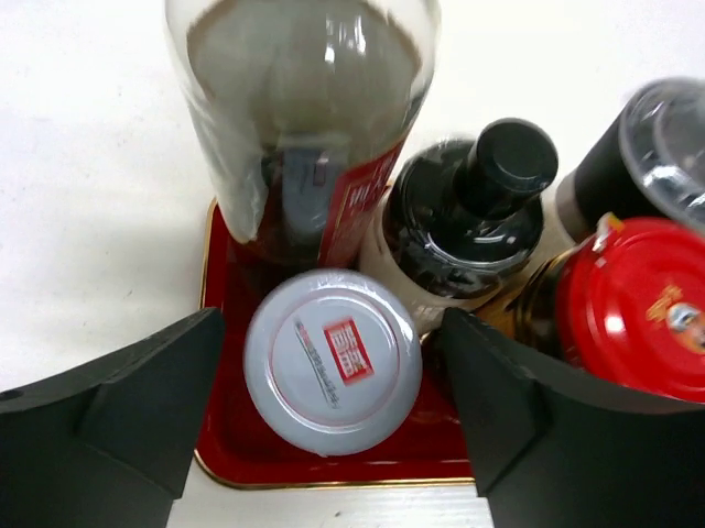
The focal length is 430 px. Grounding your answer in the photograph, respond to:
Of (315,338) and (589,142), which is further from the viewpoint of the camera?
(589,142)

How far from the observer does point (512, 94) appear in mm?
323

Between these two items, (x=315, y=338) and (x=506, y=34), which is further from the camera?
(x=506, y=34)

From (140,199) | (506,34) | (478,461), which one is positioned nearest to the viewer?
(478,461)

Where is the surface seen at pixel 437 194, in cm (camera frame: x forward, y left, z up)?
(15.2, -3.3, 2.7)

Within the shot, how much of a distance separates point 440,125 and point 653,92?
0.516 ft

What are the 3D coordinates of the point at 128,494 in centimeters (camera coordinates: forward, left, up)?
(8.8, 4.5, -4.6)

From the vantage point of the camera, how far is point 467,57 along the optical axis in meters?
0.328

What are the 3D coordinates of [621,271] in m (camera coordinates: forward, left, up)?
(0.126, -0.082, 0.000)

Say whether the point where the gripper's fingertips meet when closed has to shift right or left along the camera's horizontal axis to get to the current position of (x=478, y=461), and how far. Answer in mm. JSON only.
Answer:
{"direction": "right", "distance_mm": 41}

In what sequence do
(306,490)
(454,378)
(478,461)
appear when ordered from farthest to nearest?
(306,490), (454,378), (478,461)

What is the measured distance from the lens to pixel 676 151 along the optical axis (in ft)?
0.494

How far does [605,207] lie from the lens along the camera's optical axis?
162 mm

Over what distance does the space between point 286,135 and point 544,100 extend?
0.982 ft

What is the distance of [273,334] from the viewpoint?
14.3 cm

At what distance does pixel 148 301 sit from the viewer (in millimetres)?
240

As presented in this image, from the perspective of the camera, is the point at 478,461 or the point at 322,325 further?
the point at 322,325

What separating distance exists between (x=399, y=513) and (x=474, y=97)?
281 millimetres

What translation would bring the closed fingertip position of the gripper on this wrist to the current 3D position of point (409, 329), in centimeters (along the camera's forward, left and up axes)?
(0.1, -2.7, -0.4)

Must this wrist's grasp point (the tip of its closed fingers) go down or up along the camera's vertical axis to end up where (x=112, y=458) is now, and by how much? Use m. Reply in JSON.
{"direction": "down", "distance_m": 0.020}

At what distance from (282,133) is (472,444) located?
0.319ft

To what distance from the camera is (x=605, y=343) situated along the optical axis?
11.9 centimetres

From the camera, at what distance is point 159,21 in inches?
11.79

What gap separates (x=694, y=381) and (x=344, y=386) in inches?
3.97

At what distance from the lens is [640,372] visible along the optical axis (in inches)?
4.63

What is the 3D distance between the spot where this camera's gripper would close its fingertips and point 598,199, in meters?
0.113

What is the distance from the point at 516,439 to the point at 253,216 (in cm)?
9.9
